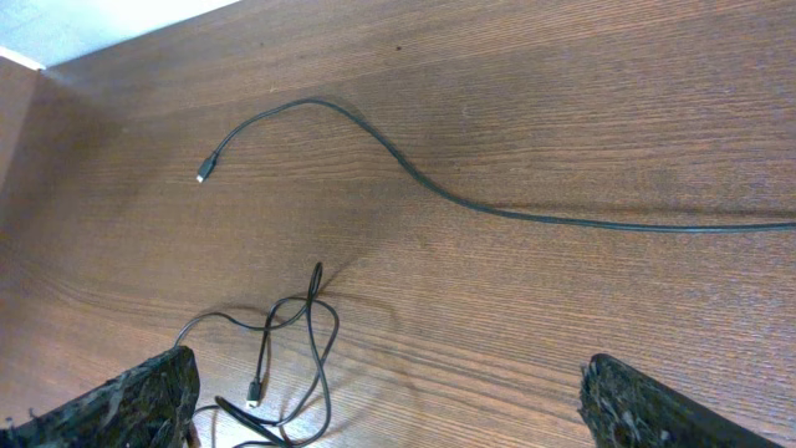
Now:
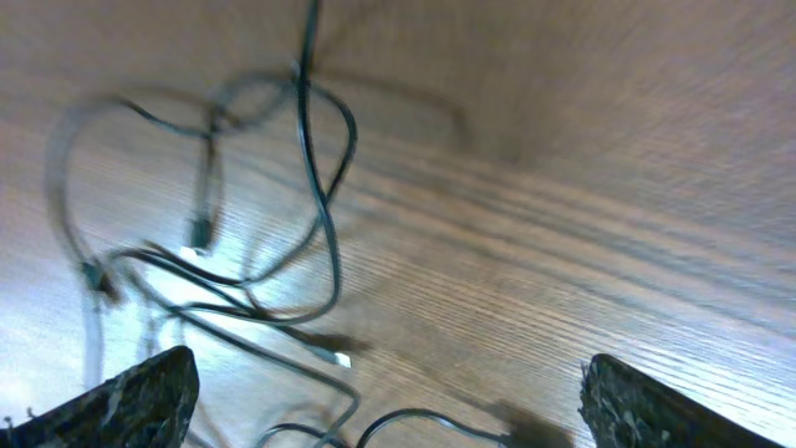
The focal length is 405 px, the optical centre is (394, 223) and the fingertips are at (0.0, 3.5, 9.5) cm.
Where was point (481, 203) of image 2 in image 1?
[407, 358]
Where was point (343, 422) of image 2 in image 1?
out of view
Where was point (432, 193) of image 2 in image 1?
[383, 355]
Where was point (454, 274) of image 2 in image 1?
[398, 402]
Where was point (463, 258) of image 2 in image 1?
[401, 391]
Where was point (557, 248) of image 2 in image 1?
[447, 380]
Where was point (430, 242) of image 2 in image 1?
[384, 383]
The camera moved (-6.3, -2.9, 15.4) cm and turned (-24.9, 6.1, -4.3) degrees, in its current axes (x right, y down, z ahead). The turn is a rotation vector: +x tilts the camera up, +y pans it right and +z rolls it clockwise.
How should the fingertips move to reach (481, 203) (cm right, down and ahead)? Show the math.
Match in image 1: (407, 358)
Lens distortion: small
With the camera's turn undone = (407, 358) rotated by (24.9, -6.1, 4.3) degrees = (360, 176)
Disparity in x = 360 - 481 = -121 px
Pixels from centre = 360 - 394 = -34 px
Depth = (focal length * move right - pixels from centre * move ahead) / disparity = (405 * (-6.3) - (-34) * 15.4) / (-121) = (-2551.5 - (-523.6)) / (-121) = -2027.9 / (-121) = 16.8 cm
Right of the camera = (x - centre x) * depth / focal length = (481 - 394) * 16.8 / 405 = 3.6 cm
Down from the camera = (y - centre y) * depth / focal length = (203 - 223) * 16.8 / 405 = -0.8 cm
From the fingertips = (right, down, depth) - fingertips = (3.6, -0.8, 16.8) - (0.0, 3.5, 9.5) = (3.6, -4.3, 7.3) cm
Between the fingers? no
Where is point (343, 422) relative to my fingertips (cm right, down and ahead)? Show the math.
Match in image 1: out of view, so can't triangulate
Depth by eye: about 21.2 cm
Right of the camera = (x - centre x) * depth / focal length = (343 - 394) * 21.2 / 405 = -2.7 cm
Down from the camera = (y - centre y) * depth / focal length = (422 - 223) * 21.2 / 405 = 10.4 cm
From the fingertips = (right, down, depth) - fingertips = (-2.7, 10.4, 21.2) - (0.0, 3.5, 9.5) = (-2.7, 6.9, 11.7) cm
Between the fingers? no
